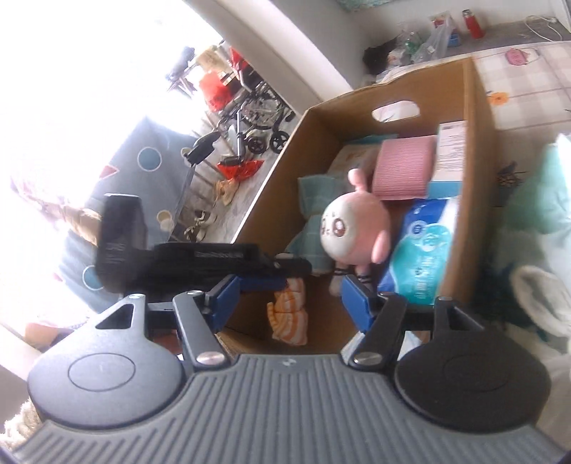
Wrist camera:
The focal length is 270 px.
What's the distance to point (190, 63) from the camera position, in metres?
It's 2.097 m away.

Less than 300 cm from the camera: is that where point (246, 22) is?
yes

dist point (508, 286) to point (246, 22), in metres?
Straight line: 1.761 m.

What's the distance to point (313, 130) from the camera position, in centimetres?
46.9 cm, roughly.

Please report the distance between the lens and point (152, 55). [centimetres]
I'd estimate 204.1 cm.

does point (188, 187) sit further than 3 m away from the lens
no

